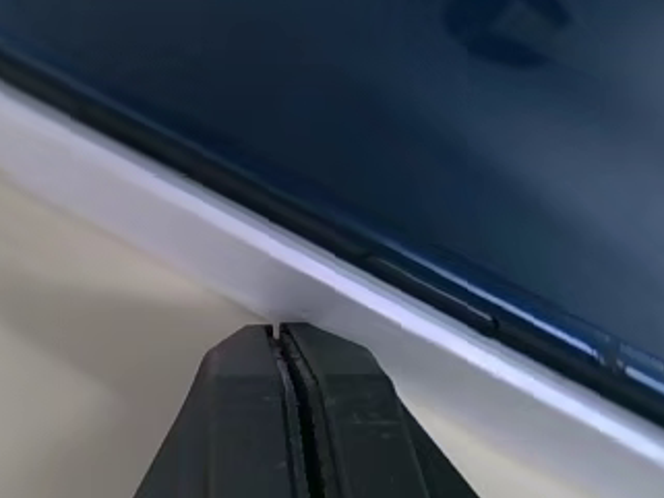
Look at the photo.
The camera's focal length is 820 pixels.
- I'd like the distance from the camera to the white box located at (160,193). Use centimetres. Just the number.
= 8.9
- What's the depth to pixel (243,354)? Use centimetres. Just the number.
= 8.2
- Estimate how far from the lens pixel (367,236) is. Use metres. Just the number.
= 0.088
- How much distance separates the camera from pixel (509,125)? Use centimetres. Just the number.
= 9.8
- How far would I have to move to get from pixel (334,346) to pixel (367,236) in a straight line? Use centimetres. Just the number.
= 1.2
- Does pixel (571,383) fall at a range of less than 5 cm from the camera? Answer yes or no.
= No.
